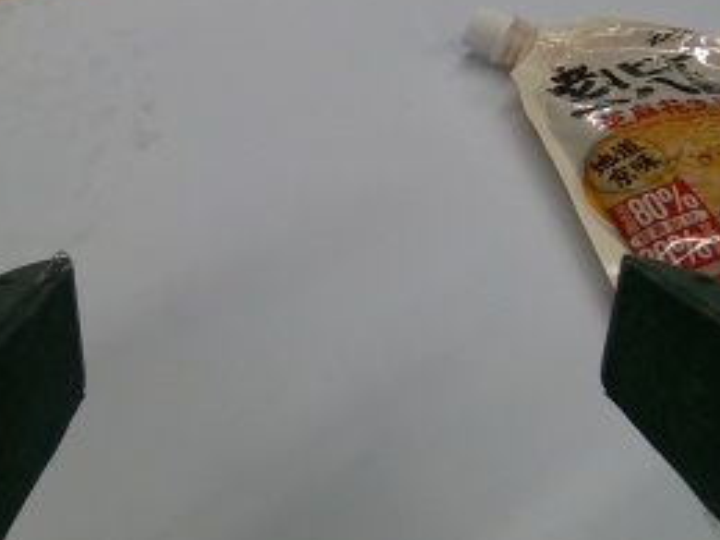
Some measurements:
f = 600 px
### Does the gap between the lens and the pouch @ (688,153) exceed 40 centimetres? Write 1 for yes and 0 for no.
0

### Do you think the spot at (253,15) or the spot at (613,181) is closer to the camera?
the spot at (613,181)

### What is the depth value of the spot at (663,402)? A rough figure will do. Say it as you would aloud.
nine centimetres

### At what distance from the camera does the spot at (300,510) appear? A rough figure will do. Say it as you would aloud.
sixteen centimetres

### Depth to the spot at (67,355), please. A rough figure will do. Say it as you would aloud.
eight centimetres

